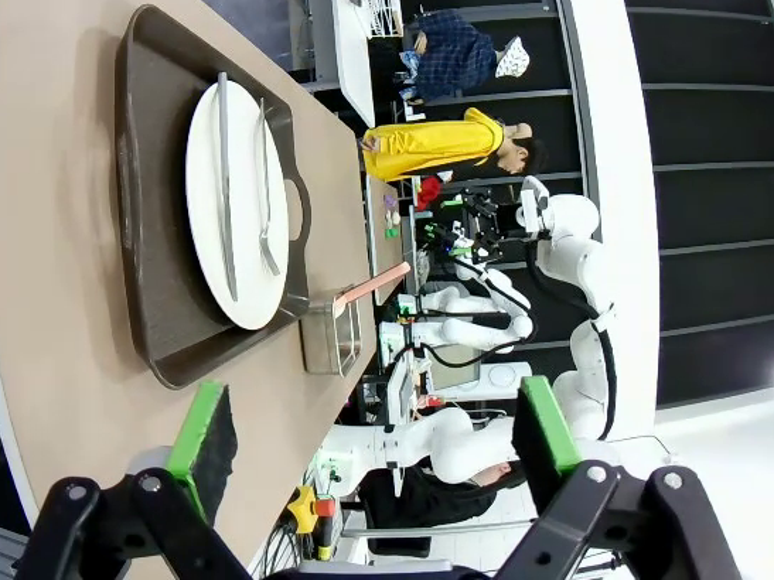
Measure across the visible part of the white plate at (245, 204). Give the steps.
Real span ≈ 25.0 cm
Opposite edges: (230, 82), (243, 327)
Span in the image = √((243 - 230)² + (327 - 82)²) = 245 px
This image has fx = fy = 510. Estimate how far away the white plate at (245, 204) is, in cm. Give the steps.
Distance = focal length × real span / span in the image = 510 × 25.0 / 245 = 52.0 cm
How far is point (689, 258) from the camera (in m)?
4.13
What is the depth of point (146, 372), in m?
0.35
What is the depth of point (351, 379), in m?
1.04
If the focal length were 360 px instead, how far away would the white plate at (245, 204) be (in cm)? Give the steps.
Distance = focal length × real span / span in the image = 360 × 25.0 / 245 = 36.7 cm
